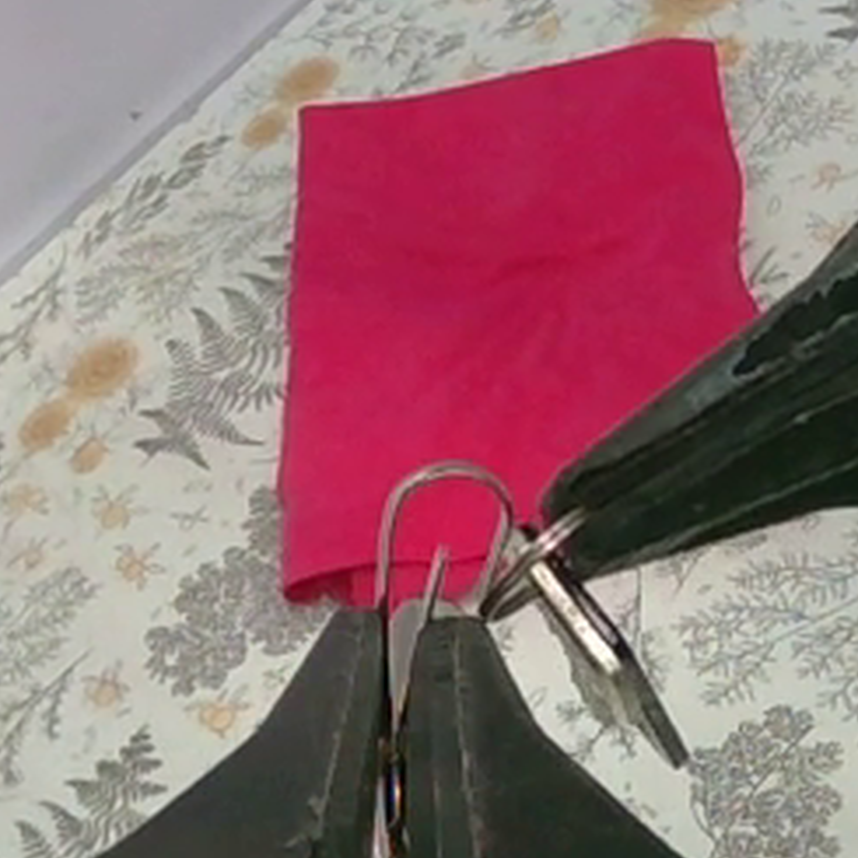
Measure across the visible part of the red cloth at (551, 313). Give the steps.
Actual span ~ 20.3 cm
Edge pixels: (292, 363), (739, 278)
Span in pixels = sqrt((739 - 292)**2 + (363 - 278)**2) = 455 px
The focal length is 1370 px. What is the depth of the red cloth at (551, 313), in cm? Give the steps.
Depth = focal length * actual span / span in pixels = 1370 * 20.3 / 455 = 61.1 cm
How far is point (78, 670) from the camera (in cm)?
58.6
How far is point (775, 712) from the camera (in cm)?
47.2
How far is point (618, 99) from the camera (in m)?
0.656
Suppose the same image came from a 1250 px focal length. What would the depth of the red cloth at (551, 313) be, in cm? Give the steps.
Depth = focal length * actual span / span in pixels = 1250 * 20.3 / 455 = 55.8 cm
